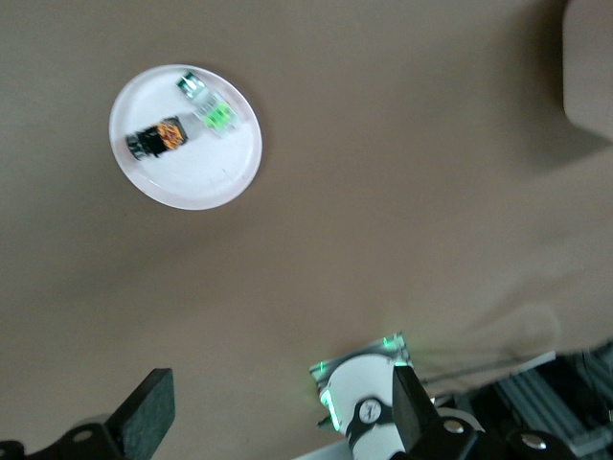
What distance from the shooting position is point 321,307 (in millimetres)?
655

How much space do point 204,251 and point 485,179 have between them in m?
0.452

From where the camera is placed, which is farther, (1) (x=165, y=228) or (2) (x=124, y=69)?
(1) (x=165, y=228)

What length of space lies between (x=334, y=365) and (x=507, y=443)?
2.162 feet

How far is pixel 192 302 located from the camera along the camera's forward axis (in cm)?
60.9

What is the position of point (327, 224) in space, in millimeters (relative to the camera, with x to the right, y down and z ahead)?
(27, -15, 578)

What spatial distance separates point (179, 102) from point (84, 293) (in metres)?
0.335

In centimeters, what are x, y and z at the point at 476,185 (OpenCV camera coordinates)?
(26.5, -7.7, 58.6)

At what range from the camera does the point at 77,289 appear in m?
0.565

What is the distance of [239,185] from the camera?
1.694 feet

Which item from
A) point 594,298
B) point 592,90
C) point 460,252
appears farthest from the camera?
point 594,298

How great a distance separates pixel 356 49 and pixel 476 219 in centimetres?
33.9

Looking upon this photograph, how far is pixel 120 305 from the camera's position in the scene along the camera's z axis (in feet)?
1.936

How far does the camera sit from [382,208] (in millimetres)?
579

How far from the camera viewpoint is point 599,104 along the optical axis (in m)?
0.464

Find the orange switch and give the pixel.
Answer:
[158,139]

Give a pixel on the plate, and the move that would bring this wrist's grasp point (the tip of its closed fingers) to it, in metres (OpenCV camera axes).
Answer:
(196,182), offset (-0.146, -0.134, 0.349)

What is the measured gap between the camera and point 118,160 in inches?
18.56

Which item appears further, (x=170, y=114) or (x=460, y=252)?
(x=460, y=252)
